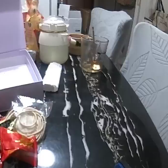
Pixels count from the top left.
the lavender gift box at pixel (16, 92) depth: 11 inches
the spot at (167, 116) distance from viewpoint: 14 inches
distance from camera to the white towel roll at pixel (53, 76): 16 inches
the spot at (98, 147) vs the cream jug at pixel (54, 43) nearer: the spot at (98, 147)
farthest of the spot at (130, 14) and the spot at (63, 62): the spot at (130, 14)
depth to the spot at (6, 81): 15 inches
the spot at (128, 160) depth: 9 inches
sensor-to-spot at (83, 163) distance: 9 inches
